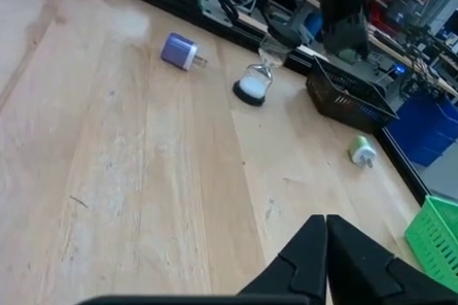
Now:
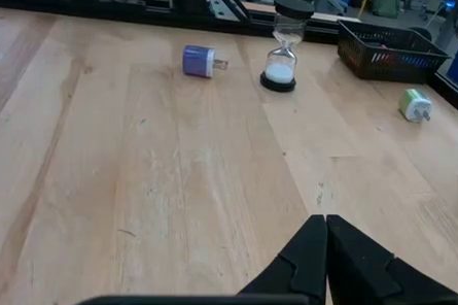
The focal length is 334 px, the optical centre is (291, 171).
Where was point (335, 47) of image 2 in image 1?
[303, 78]
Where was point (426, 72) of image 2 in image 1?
[376, 125]
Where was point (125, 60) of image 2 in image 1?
[102, 24]
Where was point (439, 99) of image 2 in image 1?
[381, 151]
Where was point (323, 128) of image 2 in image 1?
[281, 149]
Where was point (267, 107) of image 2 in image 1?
[235, 115]
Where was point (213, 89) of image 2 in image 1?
[187, 82]
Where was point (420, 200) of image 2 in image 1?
hidden
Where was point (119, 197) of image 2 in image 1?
[76, 163]
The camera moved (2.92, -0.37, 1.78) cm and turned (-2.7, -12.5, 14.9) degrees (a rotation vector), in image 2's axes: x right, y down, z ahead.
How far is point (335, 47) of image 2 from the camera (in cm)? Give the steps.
In image 1: (303, 78)
Lens distortion: small
With the camera's turn undone = (303, 78) rotated by (2.7, 12.5, -14.9) degrees = (350, 49)
Parallax in x = 350 − 335 = 15 px
Pixels from centre = 350 − 291 = 59 px
Depth = (focal length × move right − pixels from centre × move ahead) ÷ parallax = (334 × 2.92 − 59 × 1.78) ÷ 15 = (975.28 − 105.02) ÷ 15 = 870.26 ÷ 15 = 58.0 cm
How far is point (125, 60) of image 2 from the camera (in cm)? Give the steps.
In image 1: (102, 24)
Lens distortion: small
With the camera's turn undone = (102, 24) rotated by (2.7, 12.5, -14.9) degrees = (156, 62)
Parallax in x = 156 − 125 = 31 px
Pixels from centre = 156 − 291 = -135 px
Depth = (focal length × move right − pixels from centre × move ahead) ÷ parallax = (334 × 2.92 − (-135) × 1.78) ÷ 31 = (975.28 − (-240.3)) ÷ 31 = 1215.58 ÷ 31 = 39.2 cm
